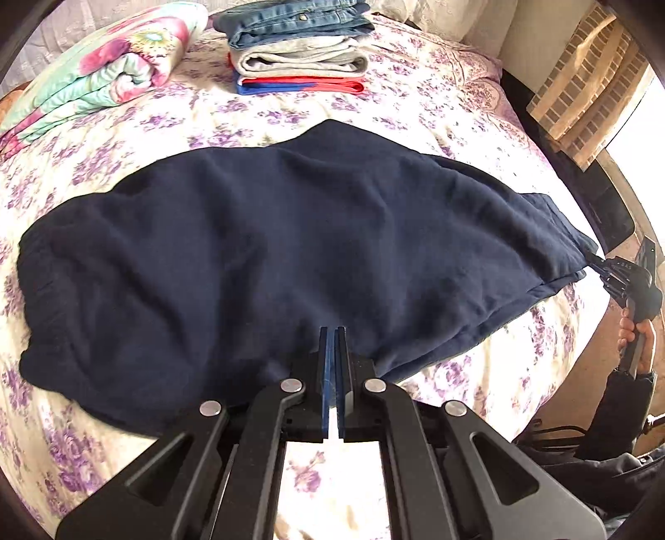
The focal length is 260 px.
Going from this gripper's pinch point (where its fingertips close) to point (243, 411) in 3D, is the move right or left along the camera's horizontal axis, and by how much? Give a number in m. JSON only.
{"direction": "left", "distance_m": 0.027}

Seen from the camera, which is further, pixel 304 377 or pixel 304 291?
pixel 304 291

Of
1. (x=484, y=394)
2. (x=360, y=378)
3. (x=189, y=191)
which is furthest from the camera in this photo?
(x=484, y=394)

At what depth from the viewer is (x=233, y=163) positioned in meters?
0.17

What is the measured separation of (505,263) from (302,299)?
21.9 cm

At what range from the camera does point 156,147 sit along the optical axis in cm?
19.4

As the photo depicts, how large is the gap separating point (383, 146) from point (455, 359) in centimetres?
20.6

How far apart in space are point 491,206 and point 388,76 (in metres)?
0.42

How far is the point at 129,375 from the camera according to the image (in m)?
0.11

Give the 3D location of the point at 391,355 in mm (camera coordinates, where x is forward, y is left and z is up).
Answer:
(160, -40, -55)

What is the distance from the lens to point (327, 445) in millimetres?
133

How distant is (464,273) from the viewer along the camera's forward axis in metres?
0.21

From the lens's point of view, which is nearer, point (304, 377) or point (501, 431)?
point (304, 377)

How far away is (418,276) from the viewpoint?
197mm

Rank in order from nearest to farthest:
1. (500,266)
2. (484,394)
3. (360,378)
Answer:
1. (360,378)
2. (484,394)
3. (500,266)

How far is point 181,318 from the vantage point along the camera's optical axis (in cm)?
13.5

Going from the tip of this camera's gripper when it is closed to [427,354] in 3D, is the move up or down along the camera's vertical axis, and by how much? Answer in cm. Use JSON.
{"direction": "down", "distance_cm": 2.4}

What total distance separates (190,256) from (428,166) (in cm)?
22.9

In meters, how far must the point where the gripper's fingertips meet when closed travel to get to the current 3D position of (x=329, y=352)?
0.03

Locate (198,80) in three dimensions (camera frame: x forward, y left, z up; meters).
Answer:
(0.277, 0.208, 0.302)

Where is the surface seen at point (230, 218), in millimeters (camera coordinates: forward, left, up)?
(164, 69, 37)

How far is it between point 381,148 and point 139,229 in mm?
218

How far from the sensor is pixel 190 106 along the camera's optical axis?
9.57 inches

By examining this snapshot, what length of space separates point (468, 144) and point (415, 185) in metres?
0.27

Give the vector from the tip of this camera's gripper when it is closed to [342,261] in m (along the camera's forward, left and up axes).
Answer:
(0.053, -0.009, 0.043)

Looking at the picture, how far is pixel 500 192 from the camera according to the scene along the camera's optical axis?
0.25m

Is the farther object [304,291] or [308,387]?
[304,291]
